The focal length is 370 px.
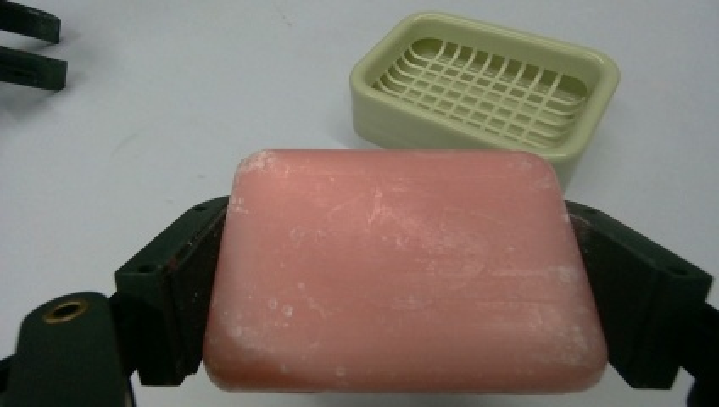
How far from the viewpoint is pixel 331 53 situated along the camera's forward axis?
0.27 meters

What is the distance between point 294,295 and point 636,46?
27.4 cm

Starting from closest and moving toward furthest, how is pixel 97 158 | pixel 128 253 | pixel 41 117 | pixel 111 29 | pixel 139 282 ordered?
pixel 139 282
pixel 128 253
pixel 97 158
pixel 41 117
pixel 111 29

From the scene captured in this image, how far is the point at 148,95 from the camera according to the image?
0.27 meters

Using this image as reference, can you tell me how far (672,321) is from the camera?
64 millimetres

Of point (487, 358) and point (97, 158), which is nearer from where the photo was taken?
point (487, 358)

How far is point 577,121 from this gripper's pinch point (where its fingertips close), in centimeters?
11.2

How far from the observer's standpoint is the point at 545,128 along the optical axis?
0.19 meters

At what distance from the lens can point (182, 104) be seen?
0.837 feet

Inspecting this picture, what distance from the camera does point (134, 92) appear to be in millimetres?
270

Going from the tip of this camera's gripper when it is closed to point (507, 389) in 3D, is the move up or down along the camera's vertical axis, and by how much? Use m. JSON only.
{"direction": "down", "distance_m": 0.026}

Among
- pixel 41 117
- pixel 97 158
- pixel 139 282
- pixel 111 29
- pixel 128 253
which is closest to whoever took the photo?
pixel 139 282

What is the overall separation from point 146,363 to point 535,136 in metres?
0.18

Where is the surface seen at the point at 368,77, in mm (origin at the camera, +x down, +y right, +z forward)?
(-69, 5, 201)

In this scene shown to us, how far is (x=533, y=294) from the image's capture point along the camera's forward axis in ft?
0.22

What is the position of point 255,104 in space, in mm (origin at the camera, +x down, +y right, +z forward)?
(-66, -69, 245)

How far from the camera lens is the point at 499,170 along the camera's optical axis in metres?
0.08

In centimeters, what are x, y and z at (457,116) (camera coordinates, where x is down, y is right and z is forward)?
(-4.6, 5.2, 19.5)

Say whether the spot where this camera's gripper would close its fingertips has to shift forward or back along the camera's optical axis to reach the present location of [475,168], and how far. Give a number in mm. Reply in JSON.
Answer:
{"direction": "back", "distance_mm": 31}

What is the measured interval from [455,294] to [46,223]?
0.797 feet

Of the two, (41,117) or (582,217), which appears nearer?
(582,217)

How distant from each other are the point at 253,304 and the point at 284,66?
0.23m

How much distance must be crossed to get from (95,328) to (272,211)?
0.04m

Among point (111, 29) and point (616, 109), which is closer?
point (616, 109)

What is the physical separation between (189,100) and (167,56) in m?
0.07

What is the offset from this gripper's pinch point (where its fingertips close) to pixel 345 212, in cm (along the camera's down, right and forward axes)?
(-0.5, -1.2, -3.6)

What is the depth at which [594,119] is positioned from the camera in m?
0.16
